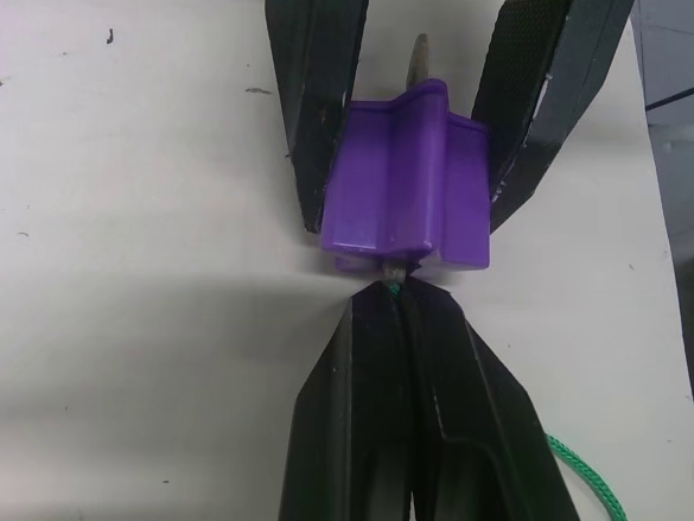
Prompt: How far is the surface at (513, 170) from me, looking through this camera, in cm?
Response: 8.5 centimeters from the camera.

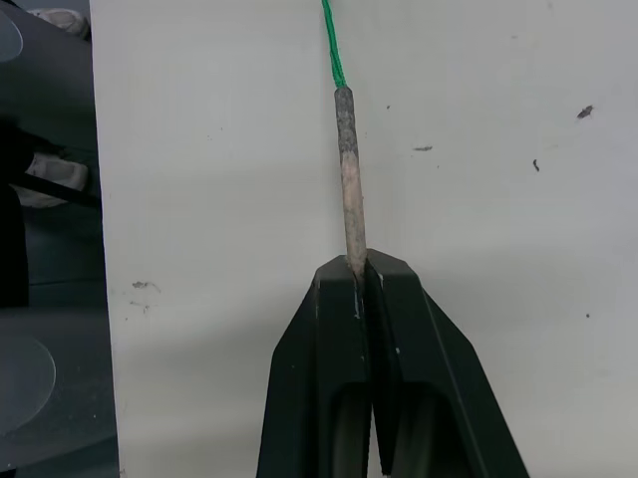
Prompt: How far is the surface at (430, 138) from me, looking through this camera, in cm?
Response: 13.1 centimeters from the camera.

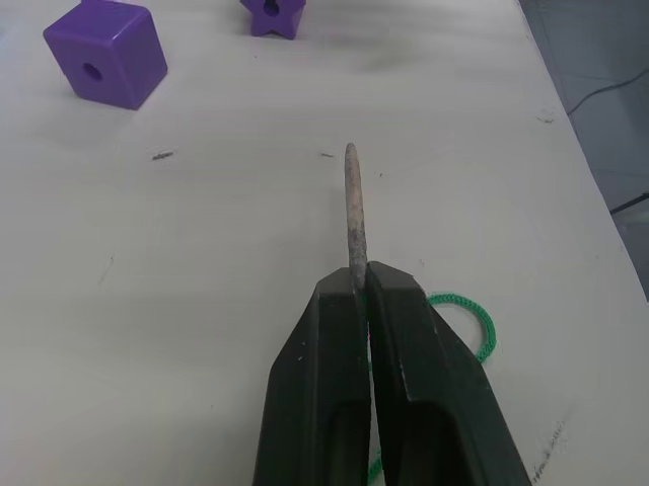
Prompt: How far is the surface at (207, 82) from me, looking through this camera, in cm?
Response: 18.5 centimeters from the camera.

